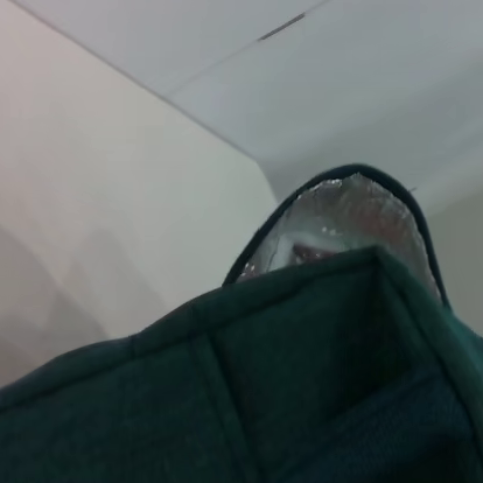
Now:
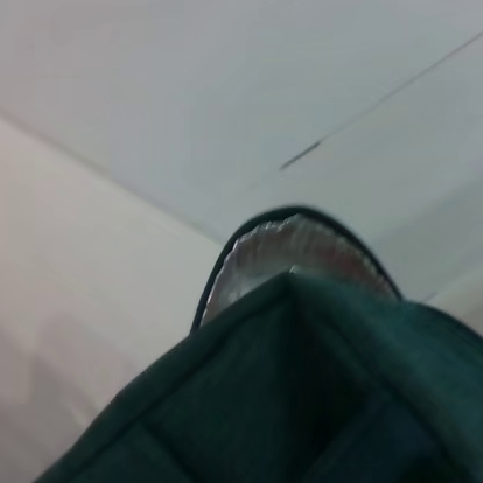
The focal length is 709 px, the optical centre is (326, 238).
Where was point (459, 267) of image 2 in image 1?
[439, 163]
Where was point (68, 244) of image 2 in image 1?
[9, 106]
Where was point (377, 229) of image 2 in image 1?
[358, 116]
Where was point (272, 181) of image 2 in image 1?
[248, 54]
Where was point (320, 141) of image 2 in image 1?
[303, 14]
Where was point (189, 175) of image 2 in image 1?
[155, 39]
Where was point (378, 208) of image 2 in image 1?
[361, 94]
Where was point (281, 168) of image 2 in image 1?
[259, 41]
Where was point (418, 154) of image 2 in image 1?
[409, 38]
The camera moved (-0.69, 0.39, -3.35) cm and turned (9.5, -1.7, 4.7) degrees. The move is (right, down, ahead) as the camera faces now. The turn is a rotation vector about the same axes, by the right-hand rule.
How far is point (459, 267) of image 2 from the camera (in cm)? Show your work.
Same point in image 1: (439, 163)
Lens distortion: small
Corrected for the turn = (439, 163) rotated by (-9.5, 1.7, -4.7) degrees = (458, 271)
Parallax in y = 271 - 267 = 4 px, too small to triangulate
Estimated depth ≈ 122.1 cm
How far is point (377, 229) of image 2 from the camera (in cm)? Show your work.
Same point in image 1: (358, 116)
Lens distortion: small
Corrected for the turn = (358, 116) rotated by (-9.5, 1.7, -4.7) degrees = (373, 231)
Parallax in x = 373 - 377 = -4 px, too small to triangulate
Estimated depth ≈ 90.1 cm
